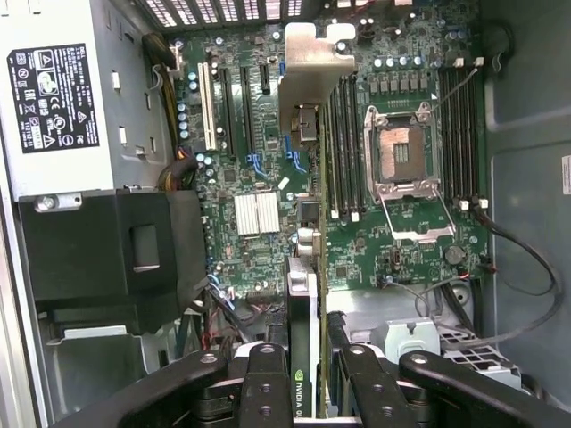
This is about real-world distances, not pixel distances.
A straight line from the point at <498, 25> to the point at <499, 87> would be 6 centimetres long.
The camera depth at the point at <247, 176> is 37 centimetres.
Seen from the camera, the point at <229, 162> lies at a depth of 37 centimetres.
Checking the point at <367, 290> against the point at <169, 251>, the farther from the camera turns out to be the point at <367, 290>.
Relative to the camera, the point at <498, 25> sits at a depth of 34 centimetres.
